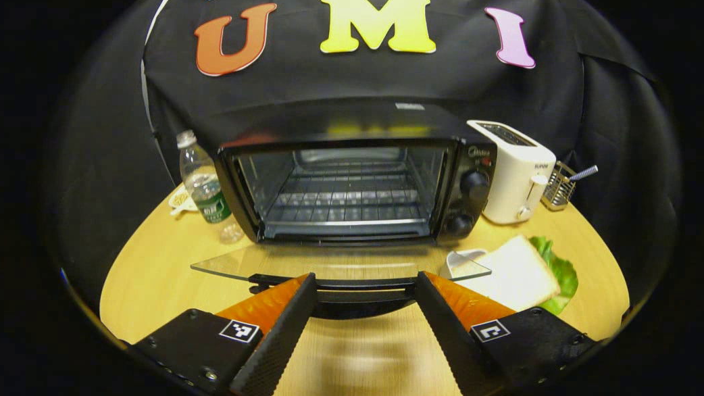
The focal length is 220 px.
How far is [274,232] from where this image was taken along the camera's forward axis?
1.006 feet

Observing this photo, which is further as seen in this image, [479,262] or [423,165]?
[423,165]

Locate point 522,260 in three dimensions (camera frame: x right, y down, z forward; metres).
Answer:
(0.178, 0.078, 0.166)

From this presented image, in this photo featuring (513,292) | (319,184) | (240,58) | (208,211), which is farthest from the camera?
(240,58)

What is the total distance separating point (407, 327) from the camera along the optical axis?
20.8 centimetres

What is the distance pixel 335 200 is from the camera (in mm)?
358

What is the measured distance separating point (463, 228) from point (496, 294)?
11.4 cm

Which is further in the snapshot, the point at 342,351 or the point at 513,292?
the point at 342,351

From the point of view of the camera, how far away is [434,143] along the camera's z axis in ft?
0.685

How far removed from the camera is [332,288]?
0.151 meters

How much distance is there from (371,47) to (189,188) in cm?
58.9

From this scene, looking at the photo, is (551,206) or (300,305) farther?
(551,206)

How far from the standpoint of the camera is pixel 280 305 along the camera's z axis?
0.105 meters

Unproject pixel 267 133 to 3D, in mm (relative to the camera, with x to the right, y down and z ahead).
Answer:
(-103, -87, 237)

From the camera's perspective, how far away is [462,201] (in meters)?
0.240

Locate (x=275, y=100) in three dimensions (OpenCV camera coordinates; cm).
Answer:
(-23.5, -32.5, 55.4)

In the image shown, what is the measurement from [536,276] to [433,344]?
0.470ft

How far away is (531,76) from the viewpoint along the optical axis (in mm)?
421

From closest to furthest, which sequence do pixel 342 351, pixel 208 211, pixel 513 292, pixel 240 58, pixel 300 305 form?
pixel 300 305 → pixel 513 292 → pixel 342 351 → pixel 208 211 → pixel 240 58

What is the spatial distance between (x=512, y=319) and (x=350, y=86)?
64.2 centimetres

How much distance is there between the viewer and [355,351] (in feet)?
0.615

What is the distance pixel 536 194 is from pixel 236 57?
33.44 inches

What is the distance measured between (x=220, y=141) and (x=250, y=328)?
2.406 feet
